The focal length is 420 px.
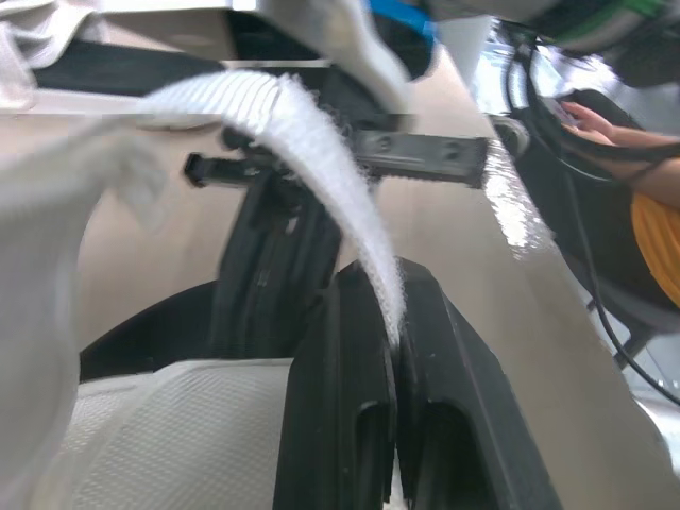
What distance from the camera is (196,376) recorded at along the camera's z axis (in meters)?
0.098

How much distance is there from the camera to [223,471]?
79mm

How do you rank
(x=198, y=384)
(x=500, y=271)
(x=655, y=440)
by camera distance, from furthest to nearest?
(x=500, y=271)
(x=655, y=440)
(x=198, y=384)

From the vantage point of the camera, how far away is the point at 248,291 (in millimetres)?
122

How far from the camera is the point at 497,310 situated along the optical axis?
0.181 m

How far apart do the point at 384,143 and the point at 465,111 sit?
0.246 m

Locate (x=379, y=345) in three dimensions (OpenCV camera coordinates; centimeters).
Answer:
(0.6, 1.4, 6.2)

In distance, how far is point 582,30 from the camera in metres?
0.203

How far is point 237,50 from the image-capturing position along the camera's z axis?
5.04 inches

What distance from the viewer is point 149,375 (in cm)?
9.9

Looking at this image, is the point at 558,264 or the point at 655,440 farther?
the point at 558,264

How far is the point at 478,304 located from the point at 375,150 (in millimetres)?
94

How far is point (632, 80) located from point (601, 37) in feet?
0.139

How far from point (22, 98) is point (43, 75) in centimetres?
1.9

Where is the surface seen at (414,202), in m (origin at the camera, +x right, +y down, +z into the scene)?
(0.040, -0.028, 0.230)

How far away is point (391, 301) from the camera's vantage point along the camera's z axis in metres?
0.066

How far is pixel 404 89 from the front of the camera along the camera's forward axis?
135mm

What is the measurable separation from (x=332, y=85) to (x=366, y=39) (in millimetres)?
17

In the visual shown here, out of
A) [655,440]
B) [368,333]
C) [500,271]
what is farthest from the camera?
[500,271]

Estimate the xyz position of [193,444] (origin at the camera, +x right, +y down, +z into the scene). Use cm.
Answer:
(-3.0, 3.9, 8.4)

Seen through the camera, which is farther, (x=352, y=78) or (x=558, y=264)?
(x=558, y=264)

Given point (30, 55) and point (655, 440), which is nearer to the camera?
point (655, 440)

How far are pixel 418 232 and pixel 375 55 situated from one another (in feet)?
0.348
